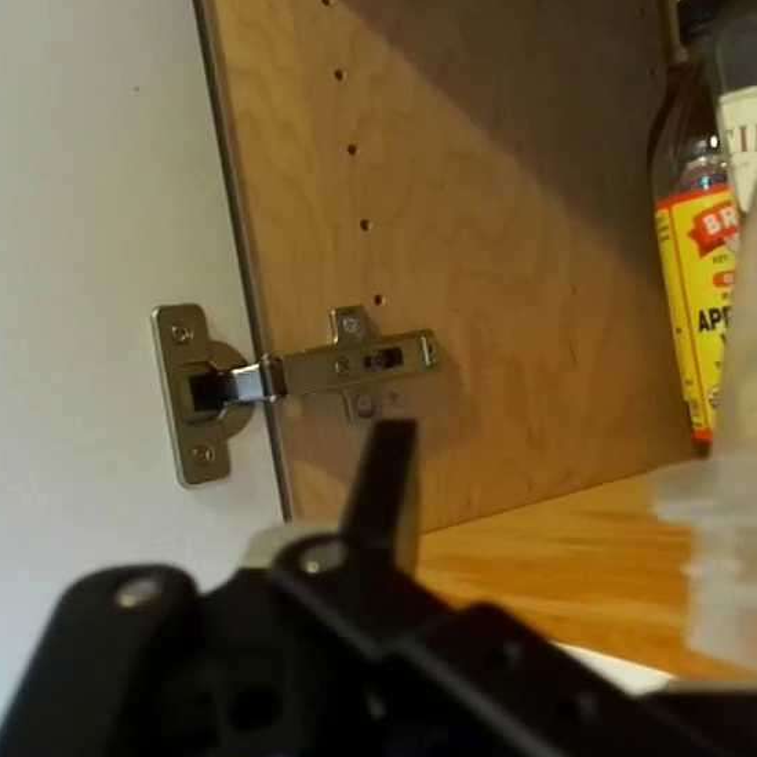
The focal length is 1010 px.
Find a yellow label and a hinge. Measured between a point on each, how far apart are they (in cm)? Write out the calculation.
Yellow label: at (697, 213), depth ≈ 35.9 cm
Hinge: at (213, 385), depth ≈ 37.3 cm
Gap across the image ≈ 18.6 cm
Depth gap = 37.3 − 35.9 = 1.4 cm
Total distance = √(gap across the image² + depth gap²) = √(18.6² + 1.4²) = 18.7 cm
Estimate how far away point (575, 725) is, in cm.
8.2
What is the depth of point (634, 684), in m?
0.221
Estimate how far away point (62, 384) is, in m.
0.335
